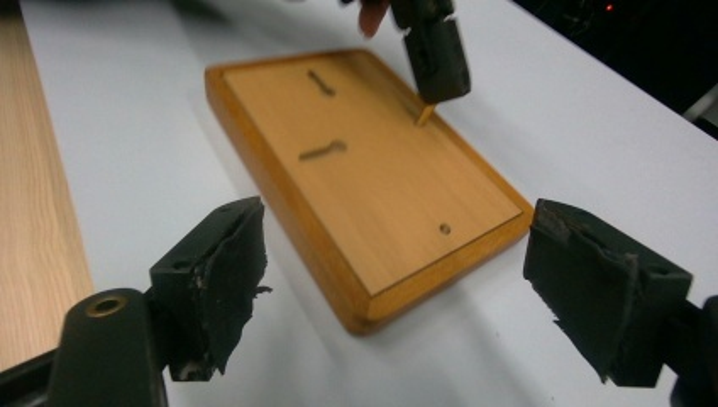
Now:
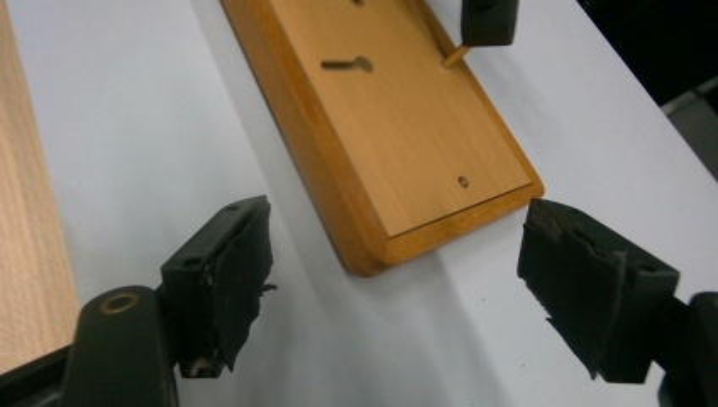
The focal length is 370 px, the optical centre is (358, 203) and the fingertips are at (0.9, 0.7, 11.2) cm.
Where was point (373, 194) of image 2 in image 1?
[353, 259]
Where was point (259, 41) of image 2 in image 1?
[247, 152]
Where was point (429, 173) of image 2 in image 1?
[408, 229]
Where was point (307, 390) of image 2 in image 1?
out of view
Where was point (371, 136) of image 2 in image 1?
[349, 208]
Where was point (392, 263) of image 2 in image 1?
[378, 319]
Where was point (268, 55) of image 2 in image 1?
[255, 161]
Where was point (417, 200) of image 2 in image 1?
[397, 256]
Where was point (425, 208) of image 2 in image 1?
[406, 262]
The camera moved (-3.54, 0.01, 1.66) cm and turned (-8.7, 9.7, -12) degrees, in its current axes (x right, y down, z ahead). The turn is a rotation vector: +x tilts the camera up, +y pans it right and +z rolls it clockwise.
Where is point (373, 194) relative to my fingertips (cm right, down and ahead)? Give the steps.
Same point in image 1: (353, 259)
Lens distortion: small
Without the rotation = (353, 259) rotated by (8.7, -9.7, 12) degrees = (285, 194)
Parallax in x = 285 - 373 = -88 px
Pixels from centre = 285 - 358 = -73 px
Depth = (focal length × move right - pixels from centre × move ahead) / parallax = (370 × (-3.54) - (-73) × 1.66) / (-88) = (-1309.8 - (-121.18)) / (-88) = -1188.62 / (-88) = 13.5 cm
Right of the camera = (x - centre x) × depth / focal length = (373 - 358) × 13.5 / 370 = 0.5 cm
Down from the camera = (y - centre y) × depth / focal length = (194 - 203) × 13.5 / 370 = -0.3 cm
Offset = (right, down, depth) - fingertips = (0.5, -0.3, 13.5) - (0.9, 0.7, 11.2) = (-0.4, -1.0, 2.3) cm
Between the fingers? no
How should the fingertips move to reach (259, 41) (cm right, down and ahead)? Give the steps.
Same point in image 1: (247, 152)
Lens distortion: small
Without the rotation = (247, 152) rotated by (8.7, -9.7, 12) degrees = (190, 56)
Parallax in x = 190 - 259 = -69 px
Pixels from centre = 190 - 358 = -168 px
Depth = (focal length × move right - pixels from centre × move ahead) / parallax = (370 × (-3.54) - (-168) × 1.66) / (-69) = (-1309.8 - (-278.88)) / (-69) = -1030.92 / (-69) = 14.9 cm
Right of the camera = (x - centre x) × depth / focal length = (259 - 358) × 14.9 / 370 = -4.0 cm
Down from the camera = (y - centre y) × depth / focal length = (41 - 203) × 14.9 / 370 = -6.5 cm
Offset = (right, down, depth) - fingertips = (-4.0, -6.5, 14.9) - (0.9, 0.7, 11.2) = (-4.9, -7.2, 3.7) cm
Between the fingers? no
